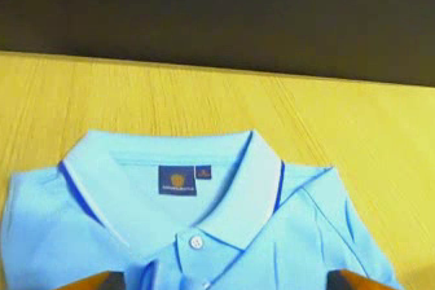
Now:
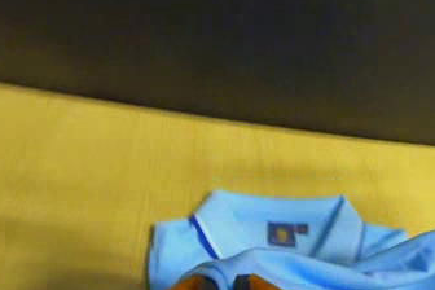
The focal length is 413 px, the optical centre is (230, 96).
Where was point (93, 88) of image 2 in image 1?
out of view
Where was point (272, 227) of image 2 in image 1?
[164, 171]
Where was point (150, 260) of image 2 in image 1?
[5, 216]
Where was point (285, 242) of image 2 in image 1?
[181, 189]
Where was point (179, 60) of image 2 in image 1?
out of view
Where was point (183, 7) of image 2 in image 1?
out of view
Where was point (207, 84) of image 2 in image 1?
[77, 10]
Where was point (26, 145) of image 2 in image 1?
out of view
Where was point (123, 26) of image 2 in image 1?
out of view
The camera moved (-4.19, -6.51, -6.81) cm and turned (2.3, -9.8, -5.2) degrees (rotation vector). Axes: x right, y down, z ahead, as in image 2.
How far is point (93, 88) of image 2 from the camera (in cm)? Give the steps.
Match in image 1: out of view, so can't triangulate
Depth by eye ≈ 41.7 cm
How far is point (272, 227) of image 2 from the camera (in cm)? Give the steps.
Match in image 1: (164, 171)
Lens distortion: too large to triangulate
Depth by eye ≈ 37.0 cm
